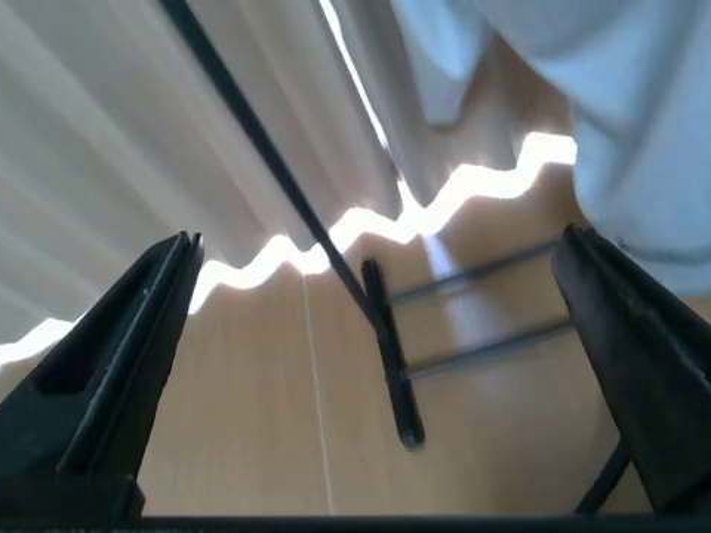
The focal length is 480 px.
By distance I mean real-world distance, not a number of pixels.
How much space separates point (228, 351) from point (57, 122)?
1.805ft

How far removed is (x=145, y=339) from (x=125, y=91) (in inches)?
30.89

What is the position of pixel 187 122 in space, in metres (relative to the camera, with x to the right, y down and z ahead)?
(-0.301, -0.259, 0.853)

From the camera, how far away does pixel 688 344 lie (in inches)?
4.62

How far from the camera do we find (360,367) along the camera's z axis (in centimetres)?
91.8

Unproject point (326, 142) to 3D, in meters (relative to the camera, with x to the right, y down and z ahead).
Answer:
(-0.057, -0.238, 0.927)

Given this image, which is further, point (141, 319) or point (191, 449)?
point (191, 449)

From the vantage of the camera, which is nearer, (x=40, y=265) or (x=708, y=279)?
(x=708, y=279)

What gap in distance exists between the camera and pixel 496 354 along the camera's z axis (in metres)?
0.834

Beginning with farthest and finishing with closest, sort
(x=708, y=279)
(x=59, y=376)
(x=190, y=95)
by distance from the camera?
(x=190, y=95) → (x=708, y=279) → (x=59, y=376)

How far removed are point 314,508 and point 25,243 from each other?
2.548 ft

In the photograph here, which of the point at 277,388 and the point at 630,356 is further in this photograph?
the point at 277,388

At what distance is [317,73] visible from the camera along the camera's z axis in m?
0.787

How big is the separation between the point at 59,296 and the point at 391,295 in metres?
0.789

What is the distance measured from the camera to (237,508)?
86.4 cm

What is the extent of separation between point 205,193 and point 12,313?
2.065 ft

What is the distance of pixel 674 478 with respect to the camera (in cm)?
11.2

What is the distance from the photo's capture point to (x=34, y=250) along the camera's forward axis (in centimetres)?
98.7

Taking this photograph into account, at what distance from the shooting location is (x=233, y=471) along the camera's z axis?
901mm

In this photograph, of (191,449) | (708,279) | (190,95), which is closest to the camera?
(708,279)

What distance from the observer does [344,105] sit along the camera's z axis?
83.1 cm

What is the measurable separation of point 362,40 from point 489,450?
661 millimetres

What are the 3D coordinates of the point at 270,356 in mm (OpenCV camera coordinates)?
(-180, 187, 1010)
